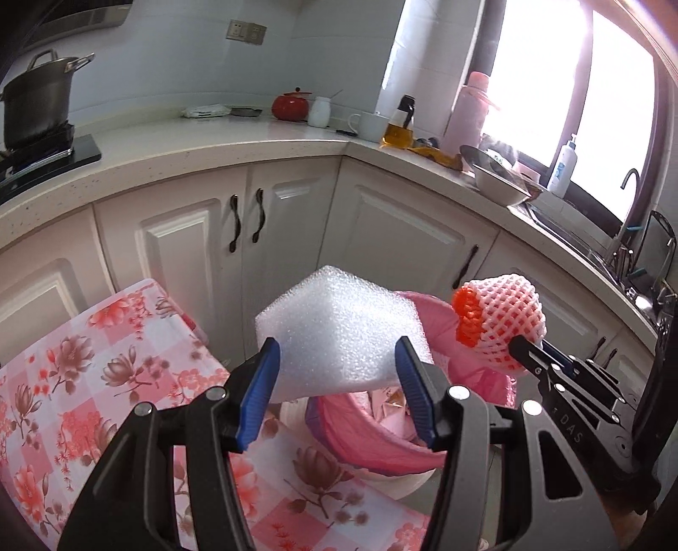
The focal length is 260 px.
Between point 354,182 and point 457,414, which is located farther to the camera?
point 354,182

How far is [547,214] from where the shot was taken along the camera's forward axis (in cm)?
78.5

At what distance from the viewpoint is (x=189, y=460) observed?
0.154 feet

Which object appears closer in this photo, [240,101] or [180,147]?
[180,147]

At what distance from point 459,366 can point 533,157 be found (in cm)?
103.9

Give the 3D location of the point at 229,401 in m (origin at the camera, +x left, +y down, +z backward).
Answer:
(0.035, 0.040, -0.073)

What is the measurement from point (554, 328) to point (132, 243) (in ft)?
2.90

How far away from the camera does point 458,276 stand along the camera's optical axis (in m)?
0.59

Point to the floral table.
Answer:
[84,381]

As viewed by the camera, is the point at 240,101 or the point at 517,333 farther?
the point at 240,101

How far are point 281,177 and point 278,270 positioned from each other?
0.27 m

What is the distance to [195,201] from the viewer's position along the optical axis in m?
0.39

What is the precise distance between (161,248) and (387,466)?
0.46m

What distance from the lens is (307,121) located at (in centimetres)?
75.6

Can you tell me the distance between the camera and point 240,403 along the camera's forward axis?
0.07m

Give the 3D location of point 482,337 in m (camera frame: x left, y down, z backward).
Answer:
(-0.114, 0.045, -0.179)

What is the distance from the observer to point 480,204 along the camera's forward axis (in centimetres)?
47.4

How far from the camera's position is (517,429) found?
5.8 centimetres
